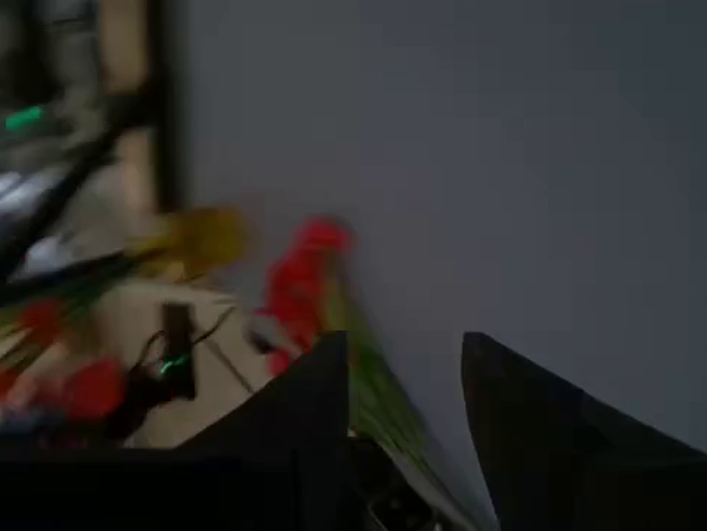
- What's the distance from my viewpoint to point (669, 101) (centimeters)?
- The depth is 20.5 centimeters.
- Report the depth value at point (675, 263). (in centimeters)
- Looks like 21.9 centimeters.
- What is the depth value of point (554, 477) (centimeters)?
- 6.3 centimeters.
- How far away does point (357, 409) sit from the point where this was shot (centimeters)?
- I'd estimate 42.4 centimeters.
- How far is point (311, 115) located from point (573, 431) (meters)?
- About 0.383 meters.
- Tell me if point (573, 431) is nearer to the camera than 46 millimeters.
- Nope.
